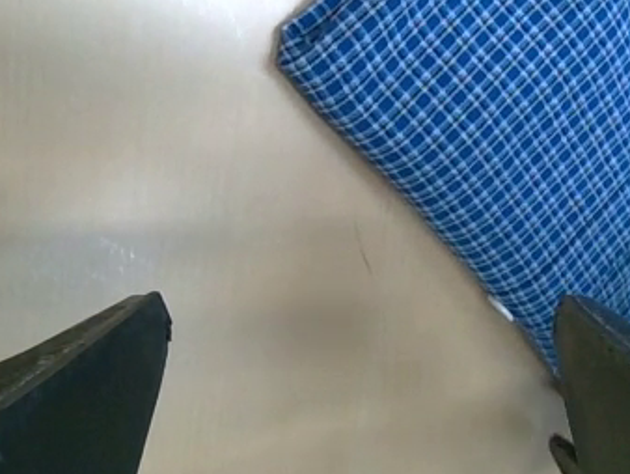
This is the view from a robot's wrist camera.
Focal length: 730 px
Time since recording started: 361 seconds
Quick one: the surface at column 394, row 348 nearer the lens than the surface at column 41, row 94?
No
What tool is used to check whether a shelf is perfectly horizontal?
A spirit level
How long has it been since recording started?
361 seconds
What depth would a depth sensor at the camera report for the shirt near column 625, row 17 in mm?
243
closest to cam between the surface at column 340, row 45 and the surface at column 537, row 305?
surface at column 340, row 45
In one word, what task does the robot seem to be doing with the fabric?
Folding
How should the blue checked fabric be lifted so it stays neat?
Take it lightly by an edge and raise it slowly so it doesn't bunch up.
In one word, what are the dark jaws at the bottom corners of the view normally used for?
Gripping
